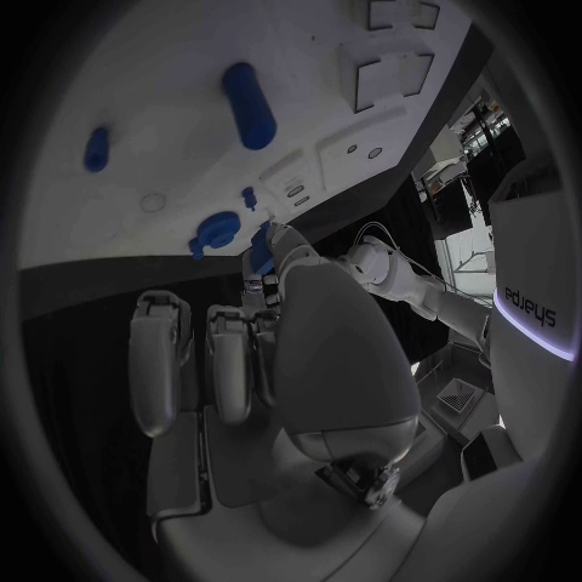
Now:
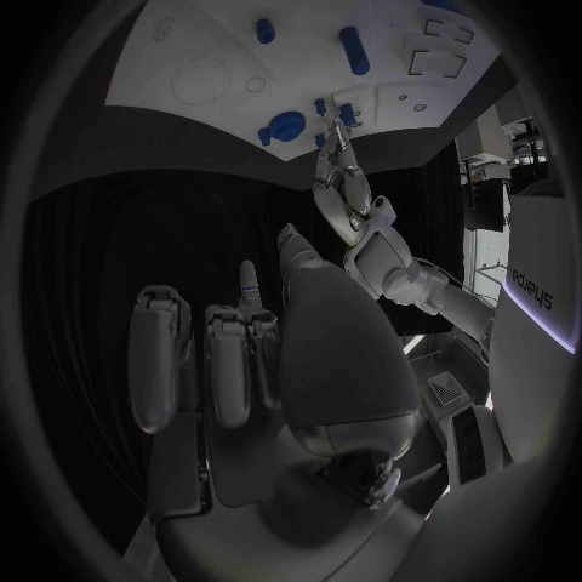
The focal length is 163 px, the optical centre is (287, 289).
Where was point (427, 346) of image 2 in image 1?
[427, 364]
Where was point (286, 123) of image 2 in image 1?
[214, 229]
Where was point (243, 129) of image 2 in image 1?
[167, 247]
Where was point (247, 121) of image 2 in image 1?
[168, 239]
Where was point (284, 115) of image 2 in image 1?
[210, 220]
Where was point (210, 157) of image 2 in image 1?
[146, 278]
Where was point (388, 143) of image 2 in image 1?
[343, 203]
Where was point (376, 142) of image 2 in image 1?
[330, 207]
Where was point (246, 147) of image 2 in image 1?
[182, 260]
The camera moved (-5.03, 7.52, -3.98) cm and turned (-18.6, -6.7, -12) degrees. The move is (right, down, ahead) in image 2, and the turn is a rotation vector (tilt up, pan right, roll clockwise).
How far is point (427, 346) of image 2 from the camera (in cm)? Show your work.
Match in image 1: (427, 364)
Lens distortion: too large to triangulate
Estimated depth ≈ 220.8 cm
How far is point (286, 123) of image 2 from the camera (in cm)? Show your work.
Match in image 1: (214, 229)
Lens distortion: too large to triangulate
Estimated depth ≈ 20.2 cm
